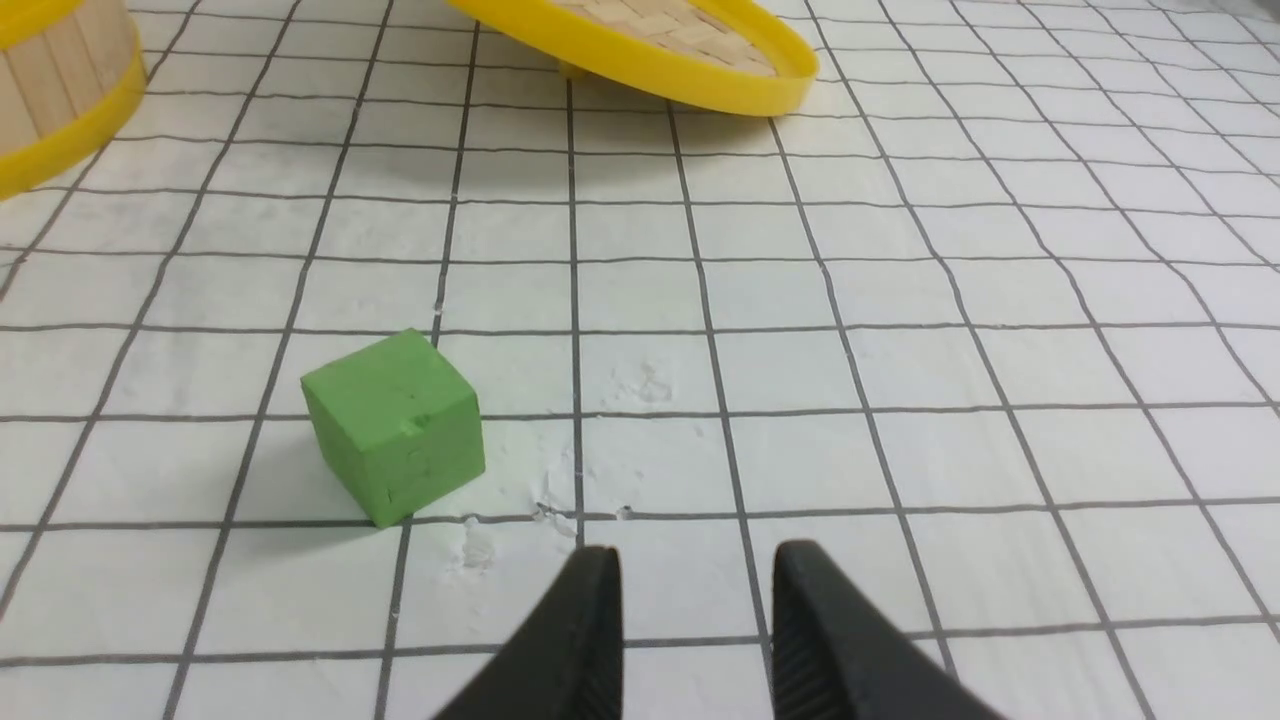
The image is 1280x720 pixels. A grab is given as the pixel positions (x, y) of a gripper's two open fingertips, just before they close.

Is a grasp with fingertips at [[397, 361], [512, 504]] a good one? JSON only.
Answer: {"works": true}

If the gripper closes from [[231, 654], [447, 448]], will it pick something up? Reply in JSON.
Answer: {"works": false, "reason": "finger_hits_object"}

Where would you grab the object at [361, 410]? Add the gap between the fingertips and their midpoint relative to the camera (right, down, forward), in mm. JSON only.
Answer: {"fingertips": [[305, 500], [484, 408]], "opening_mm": 57, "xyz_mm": [-74, 21, 260]}

